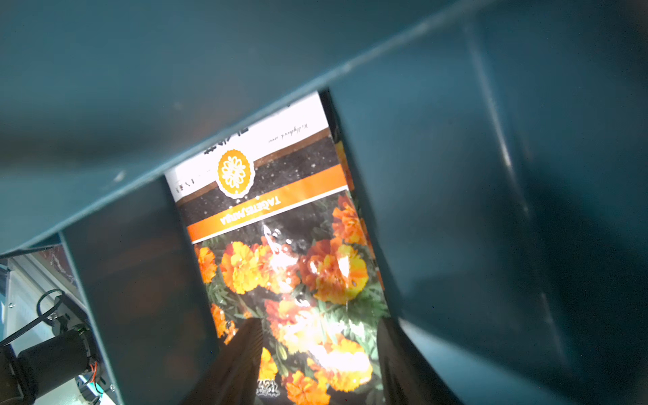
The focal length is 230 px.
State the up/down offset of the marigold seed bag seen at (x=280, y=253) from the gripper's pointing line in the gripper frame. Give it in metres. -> up by 0.009
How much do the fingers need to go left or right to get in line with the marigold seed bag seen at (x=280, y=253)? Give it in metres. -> left by 0.021
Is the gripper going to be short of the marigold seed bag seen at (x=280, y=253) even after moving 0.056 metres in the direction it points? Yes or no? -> No.
